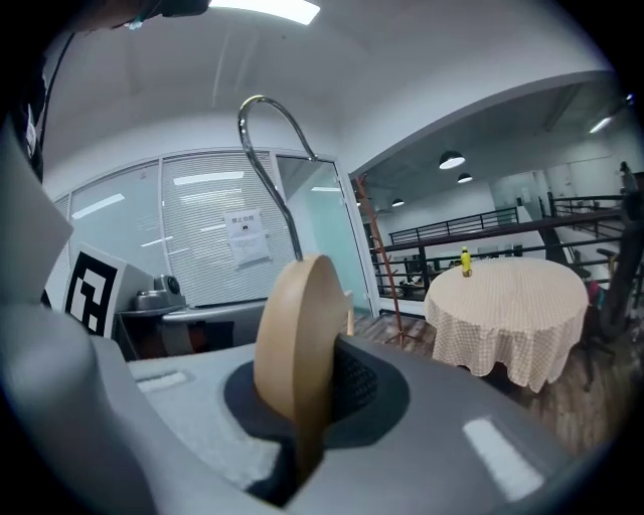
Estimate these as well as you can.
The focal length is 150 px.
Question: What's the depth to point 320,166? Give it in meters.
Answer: 1.97

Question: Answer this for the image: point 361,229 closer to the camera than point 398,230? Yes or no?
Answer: yes

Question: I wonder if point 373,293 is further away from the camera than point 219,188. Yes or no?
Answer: yes

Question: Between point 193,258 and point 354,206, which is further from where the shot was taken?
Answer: point 354,206

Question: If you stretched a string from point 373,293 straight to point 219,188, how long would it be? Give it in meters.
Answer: 2.29

